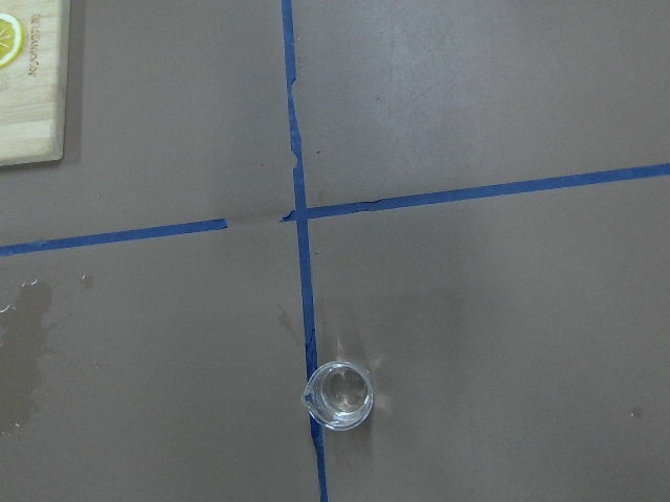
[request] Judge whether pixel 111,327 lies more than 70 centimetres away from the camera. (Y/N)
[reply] N
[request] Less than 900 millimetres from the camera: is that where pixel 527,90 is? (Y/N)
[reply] Y
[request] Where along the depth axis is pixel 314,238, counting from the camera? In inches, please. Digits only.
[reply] 17
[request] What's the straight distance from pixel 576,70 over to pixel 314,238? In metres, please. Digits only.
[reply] 0.28
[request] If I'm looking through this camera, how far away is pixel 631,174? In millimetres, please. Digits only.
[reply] 409
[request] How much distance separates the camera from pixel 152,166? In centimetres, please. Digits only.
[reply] 47
